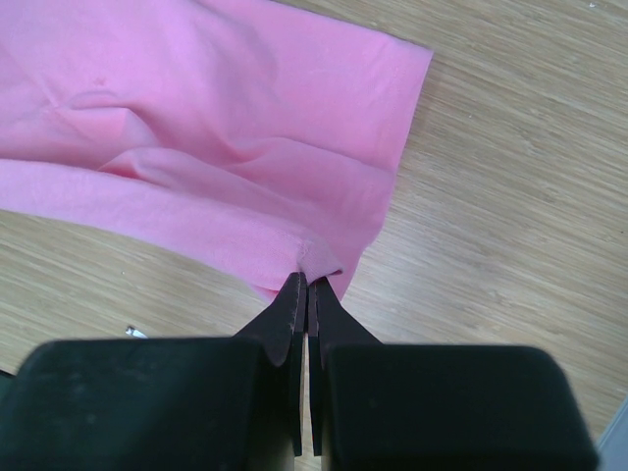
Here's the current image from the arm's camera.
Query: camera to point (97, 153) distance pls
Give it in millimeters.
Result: It's about 325 millimeters away.
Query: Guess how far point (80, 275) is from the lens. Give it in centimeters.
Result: About 35.4 centimeters.
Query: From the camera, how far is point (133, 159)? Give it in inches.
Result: Maybe 11.7 inches.
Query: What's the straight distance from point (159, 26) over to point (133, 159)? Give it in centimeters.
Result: They're about 11.0 centimeters apart.
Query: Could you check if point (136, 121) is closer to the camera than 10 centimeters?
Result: No.
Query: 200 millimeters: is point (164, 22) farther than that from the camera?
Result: Yes.
